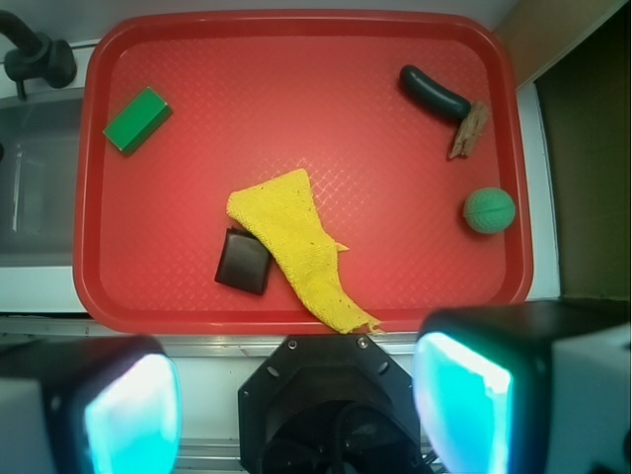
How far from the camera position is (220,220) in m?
0.30

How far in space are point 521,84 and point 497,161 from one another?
3.86 inches

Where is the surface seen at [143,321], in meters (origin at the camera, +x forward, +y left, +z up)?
(0.281, 0.138, -0.070)

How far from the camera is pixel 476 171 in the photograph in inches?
12.18

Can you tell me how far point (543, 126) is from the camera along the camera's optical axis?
33.1 centimetres

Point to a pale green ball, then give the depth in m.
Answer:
[490,210], 0.285 m

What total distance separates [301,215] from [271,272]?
0.06 meters

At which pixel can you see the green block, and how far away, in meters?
(137, 119), 0.295 meters

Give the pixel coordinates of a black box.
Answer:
(244, 261)

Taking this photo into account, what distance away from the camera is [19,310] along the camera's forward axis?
11.61 inches

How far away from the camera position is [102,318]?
0.28 meters

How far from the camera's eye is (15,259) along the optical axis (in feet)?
0.98

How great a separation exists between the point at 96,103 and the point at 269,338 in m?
0.28

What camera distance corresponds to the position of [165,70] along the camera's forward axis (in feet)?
1.03

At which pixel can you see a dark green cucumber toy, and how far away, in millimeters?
(434,93), 303 millimeters

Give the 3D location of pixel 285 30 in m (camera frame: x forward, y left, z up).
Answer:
(0.315, 0.014, 0.210)

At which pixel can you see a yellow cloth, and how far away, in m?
(296, 247), 0.281 m

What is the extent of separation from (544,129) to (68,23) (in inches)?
20.09

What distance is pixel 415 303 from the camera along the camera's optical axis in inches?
11.71
